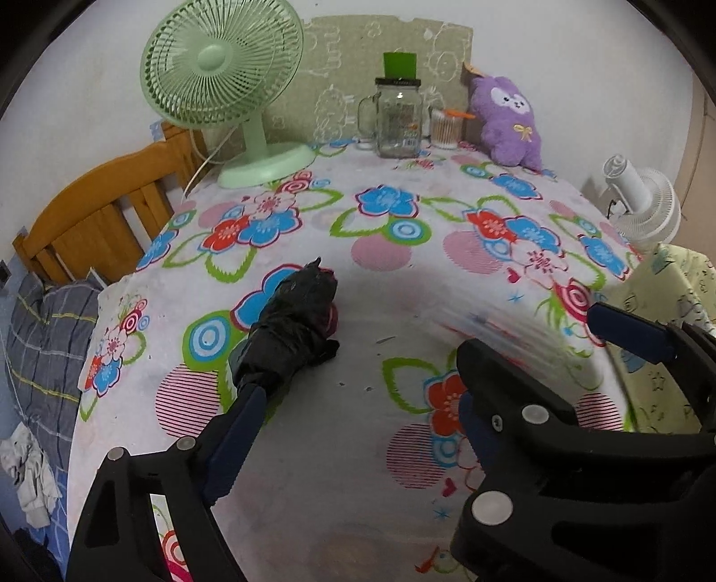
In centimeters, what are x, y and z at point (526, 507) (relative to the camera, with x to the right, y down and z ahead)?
(3.1, 3.6, 3.5)

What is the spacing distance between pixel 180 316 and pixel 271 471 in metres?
0.154

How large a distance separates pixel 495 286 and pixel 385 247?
10.2 centimetres

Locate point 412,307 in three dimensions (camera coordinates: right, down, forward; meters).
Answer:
(0.037, -0.004, 0.198)

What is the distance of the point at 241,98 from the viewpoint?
23.4 centimetres

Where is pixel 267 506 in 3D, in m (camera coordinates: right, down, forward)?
(-0.050, 0.104, 0.116)

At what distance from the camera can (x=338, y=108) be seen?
42.7 centimetres

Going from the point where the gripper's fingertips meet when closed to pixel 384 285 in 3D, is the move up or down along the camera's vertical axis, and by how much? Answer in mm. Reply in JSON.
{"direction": "up", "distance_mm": 56}

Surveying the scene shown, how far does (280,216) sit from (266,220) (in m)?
0.017

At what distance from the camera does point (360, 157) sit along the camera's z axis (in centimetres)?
40.0

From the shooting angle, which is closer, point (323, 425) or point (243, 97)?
point (323, 425)

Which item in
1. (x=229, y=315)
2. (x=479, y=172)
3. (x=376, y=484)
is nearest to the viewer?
(x=376, y=484)

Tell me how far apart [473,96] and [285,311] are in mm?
531

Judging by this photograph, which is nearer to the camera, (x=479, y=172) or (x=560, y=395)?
(x=560, y=395)

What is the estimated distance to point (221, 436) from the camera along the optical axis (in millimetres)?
75

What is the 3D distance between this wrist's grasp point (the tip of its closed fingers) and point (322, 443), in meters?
0.044

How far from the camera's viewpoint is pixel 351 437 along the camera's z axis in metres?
0.142

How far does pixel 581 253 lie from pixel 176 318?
422 mm

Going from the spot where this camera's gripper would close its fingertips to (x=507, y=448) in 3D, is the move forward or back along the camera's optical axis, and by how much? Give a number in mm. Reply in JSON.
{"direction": "back", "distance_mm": 78}

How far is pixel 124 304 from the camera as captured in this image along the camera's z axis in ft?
0.711

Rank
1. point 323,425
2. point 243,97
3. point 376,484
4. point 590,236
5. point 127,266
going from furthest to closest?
1. point 127,266
2. point 590,236
3. point 243,97
4. point 323,425
5. point 376,484

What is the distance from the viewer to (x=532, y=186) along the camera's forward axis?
343mm

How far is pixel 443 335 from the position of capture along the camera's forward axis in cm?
18.1

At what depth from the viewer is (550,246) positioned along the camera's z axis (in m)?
0.244

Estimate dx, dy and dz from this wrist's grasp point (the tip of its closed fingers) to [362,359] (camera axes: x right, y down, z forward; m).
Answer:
(0.001, -0.005, 0.042)

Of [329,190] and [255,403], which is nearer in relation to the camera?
[255,403]

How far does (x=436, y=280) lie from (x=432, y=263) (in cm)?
2.1
